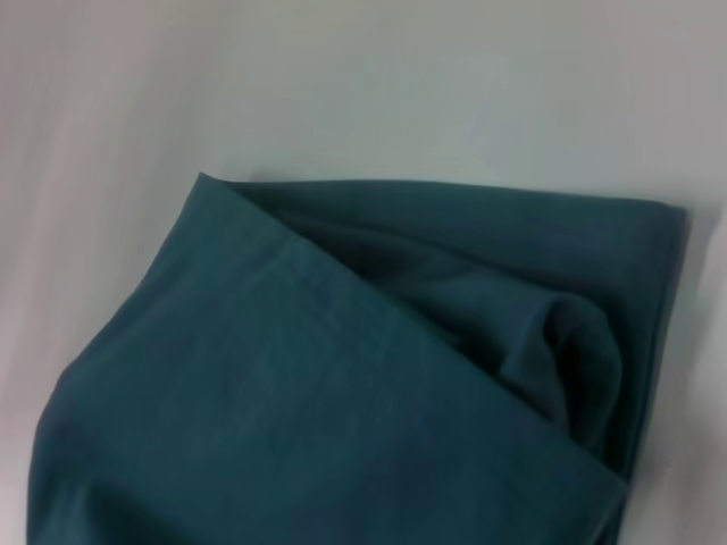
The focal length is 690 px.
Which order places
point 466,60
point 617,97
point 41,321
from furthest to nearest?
point 41,321
point 466,60
point 617,97

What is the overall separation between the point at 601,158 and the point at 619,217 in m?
0.03

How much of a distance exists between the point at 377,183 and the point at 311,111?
87 millimetres

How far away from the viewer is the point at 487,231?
0.889 feet

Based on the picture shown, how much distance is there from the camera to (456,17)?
326mm

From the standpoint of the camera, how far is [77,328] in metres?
0.48

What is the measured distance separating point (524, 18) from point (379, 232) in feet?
0.36

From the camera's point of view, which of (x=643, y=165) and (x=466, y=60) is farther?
(x=466, y=60)

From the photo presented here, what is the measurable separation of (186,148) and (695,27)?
1.018ft

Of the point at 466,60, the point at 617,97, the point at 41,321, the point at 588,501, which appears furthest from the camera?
the point at 41,321

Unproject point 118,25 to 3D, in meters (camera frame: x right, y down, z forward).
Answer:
(-0.199, -0.198, 0.550)

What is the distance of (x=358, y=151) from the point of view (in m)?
0.35

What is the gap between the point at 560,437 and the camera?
0.736ft

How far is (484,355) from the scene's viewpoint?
9.88 inches

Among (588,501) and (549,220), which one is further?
(549,220)

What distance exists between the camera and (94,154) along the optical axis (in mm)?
525

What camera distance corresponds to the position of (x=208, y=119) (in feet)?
1.44

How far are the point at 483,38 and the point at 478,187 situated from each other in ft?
0.26

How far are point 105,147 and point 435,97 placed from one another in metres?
0.30

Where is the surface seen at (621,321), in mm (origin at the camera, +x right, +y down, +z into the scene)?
(83, 15, 229)

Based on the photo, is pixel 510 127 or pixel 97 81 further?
pixel 97 81

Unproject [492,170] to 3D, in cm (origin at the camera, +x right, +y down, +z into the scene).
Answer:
(5.0, -4.3, 28.3)

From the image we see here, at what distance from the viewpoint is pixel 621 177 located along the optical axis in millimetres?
245
